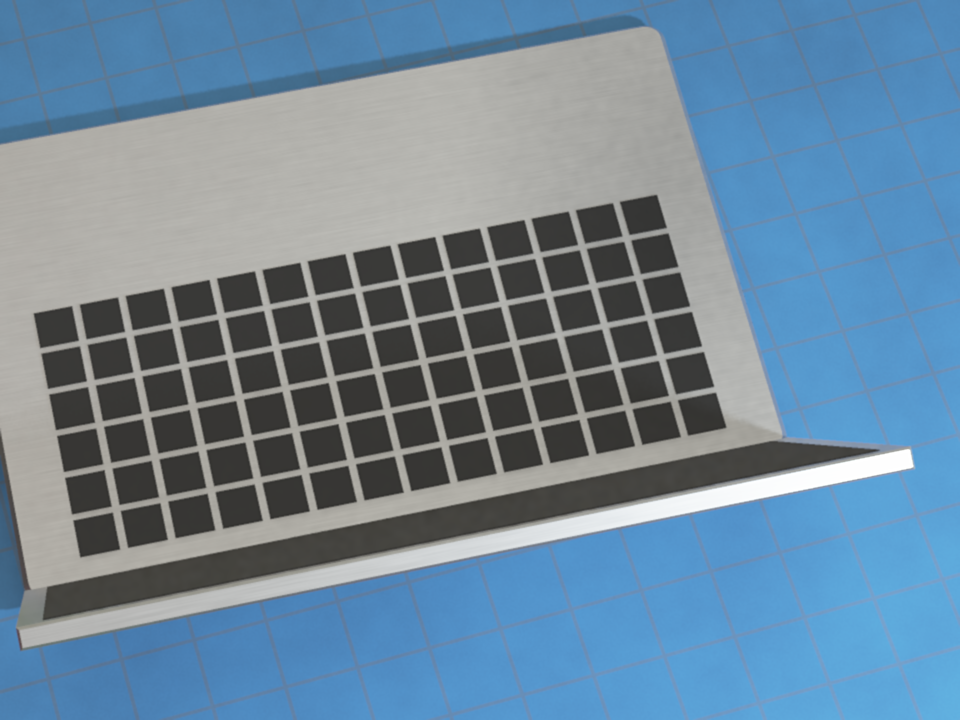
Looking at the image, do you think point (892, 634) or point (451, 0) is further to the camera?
point (451, 0)

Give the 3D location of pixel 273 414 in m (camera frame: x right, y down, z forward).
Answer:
(-0.083, 0.022, 1.280)

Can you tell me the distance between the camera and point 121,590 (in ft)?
3.709

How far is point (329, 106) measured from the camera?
1.350 metres

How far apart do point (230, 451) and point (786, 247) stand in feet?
0.825

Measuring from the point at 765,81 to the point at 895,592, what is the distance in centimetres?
24.3

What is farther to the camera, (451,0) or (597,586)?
(451,0)

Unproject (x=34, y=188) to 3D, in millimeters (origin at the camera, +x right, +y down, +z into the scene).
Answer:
(-186, -71, 1328)

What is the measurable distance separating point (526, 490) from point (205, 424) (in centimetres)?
13.3

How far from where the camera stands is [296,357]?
1.293 meters

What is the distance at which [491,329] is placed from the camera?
1.301m

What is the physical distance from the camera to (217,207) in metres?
1.325

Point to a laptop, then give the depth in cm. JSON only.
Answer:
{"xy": [374, 336], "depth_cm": 129.8}

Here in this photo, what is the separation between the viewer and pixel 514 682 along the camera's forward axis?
1243mm

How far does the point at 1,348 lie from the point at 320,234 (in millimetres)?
139

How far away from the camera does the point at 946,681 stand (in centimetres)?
124.8

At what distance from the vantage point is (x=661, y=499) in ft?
3.553
